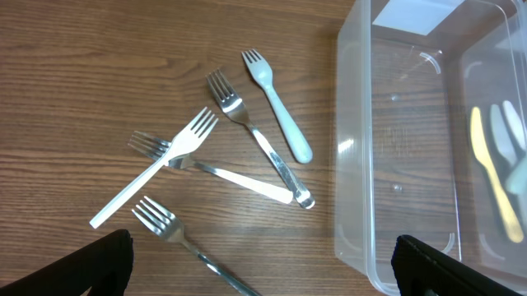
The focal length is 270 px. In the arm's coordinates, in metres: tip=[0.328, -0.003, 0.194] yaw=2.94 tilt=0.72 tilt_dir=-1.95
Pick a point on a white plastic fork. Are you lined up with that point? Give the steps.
White plastic fork: pixel (257, 64)
Spot straight below the gripper: (234, 224)
Gap right in the picture ≈ 0.020 m
Gap up in the picture ≈ 0.190 m
Picture right, in the arm's axes = (cos(yaw), sin(yaw)) = (cos(2.94), sin(2.94)) = (-0.980, 0.200)
Picture up, in the arm's axes = (-sin(yaw), cos(yaw)) = (-0.200, -0.980)
Move = gap right × picture right + gap up × picture up = 0.020 × (-0.980, 0.200) + 0.190 × (-0.200, -0.980) = (-0.058, -0.182) m
New position = tip + move = (0.328, -0.003) + (-0.058, -0.182) = (0.270, -0.185) m
Distance to move = √((-0.058)² + (-0.182)²) = 0.191 m
Lined up (within 0.02 m)? 0.191 ≥ 0.02, so no
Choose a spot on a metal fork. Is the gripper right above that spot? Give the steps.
Metal fork: pixel (229, 101)
Spot straight below the gripper: (234, 224)
Gap right in the picture ≈ -0.011 m
Gap up in the picture ≈ 0.140 m
Picture right, in the arm's axes = (cos(yaw), sin(yaw)) = (cos(2.94), sin(2.94)) = (-0.980, 0.200)
Picture up, in the arm's axes = (-sin(yaw), cos(yaw)) = (-0.200, -0.980)
Move = gap right × picture right + gap up × picture up = -0.011 × (-0.980, 0.200) + 0.140 × (-0.200, -0.980) = (-0.017, -0.139) m
New position = tip + move = (0.328, -0.003) + (-0.017, -0.139) = (0.311, -0.142) m
Distance to move = √((-0.017)² + (-0.139)²) = 0.140 m
Lined up (within 0.02 m)? 0.140 ≥ 0.02, so no
